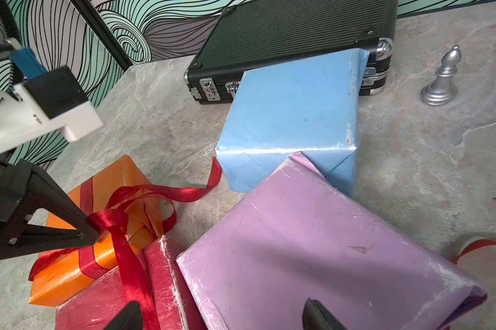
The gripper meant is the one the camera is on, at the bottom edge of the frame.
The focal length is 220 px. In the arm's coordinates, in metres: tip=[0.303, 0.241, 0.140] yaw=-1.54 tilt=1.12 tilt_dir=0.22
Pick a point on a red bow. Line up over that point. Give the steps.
Red bow: pixel (111, 217)
Going straight down, the gripper lands at: (251, 326)
Offset right in the picture: about -0.128 m
Offset up in the picture: about 0.088 m
Picture right, in the arm's axes = (cos(yaw), sin(yaw)) = (cos(-1.54), sin(-1.54)) = (0.031, -1.000)
Picture up, in the arm's axes = (-sin(yaw), cos(yaw)) = (1.000, 0.031)
Move = offset right * picture right + offset up * picture up = -0.128 * (0.031, -1.000) + 0.088 * (1.000, 0.031) = (0.084, 0.131) m
New position = tip + move = (0.303, 0.241) + (0.084, 0.131) = (0.387, 0.372) m
Distance to move = sqrt(0.084^2 + 0.131^2) = 0.156 m
Lined up before moving (within 0.02 m)? 0.156 >= 0.02, so no
